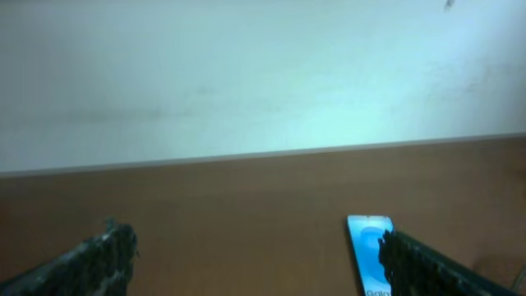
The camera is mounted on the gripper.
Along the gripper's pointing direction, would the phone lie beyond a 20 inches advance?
no
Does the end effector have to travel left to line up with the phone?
no
